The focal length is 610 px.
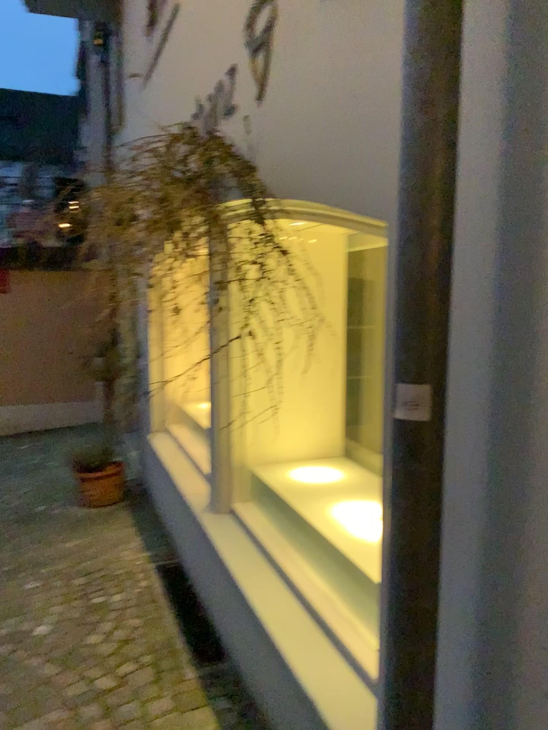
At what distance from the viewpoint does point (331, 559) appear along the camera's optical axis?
6.41ft

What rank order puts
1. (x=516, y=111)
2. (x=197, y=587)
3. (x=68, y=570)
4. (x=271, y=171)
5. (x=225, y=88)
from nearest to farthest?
(x=516, y=111) → (x=271, y=171) → (x=225, y=88) → (x=197, y=587) → (x=68, y=570)

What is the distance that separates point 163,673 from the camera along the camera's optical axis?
2328mm

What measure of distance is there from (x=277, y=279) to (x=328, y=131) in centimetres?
65

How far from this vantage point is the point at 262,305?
80.5 inches

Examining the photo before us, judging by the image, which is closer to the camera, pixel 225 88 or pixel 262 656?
pixel 262 656

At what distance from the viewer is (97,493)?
440 centimetres

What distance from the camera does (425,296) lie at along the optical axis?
0.83 m

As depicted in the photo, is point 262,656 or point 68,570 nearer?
point 262,656

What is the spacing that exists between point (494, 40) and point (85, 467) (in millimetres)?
4327

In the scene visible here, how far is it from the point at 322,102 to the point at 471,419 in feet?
3.08

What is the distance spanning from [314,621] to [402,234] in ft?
4.49

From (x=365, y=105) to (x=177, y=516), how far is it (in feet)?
8.21

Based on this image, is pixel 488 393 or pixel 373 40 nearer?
pixel 488 393

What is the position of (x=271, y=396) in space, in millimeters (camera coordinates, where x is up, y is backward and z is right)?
(-177, -2715, -8)

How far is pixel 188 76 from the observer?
2.97 metres

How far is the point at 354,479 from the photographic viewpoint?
2.44m

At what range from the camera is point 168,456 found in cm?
361

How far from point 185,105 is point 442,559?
243 cm

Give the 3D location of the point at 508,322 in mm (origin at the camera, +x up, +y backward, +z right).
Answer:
(51, -882, 343)

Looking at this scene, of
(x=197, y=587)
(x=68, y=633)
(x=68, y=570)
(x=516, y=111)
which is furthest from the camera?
(x=68, y=570)

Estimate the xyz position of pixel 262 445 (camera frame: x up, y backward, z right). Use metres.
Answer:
(-0.40, -2.78, -0.05)

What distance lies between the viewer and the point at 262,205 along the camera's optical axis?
5.94 ft
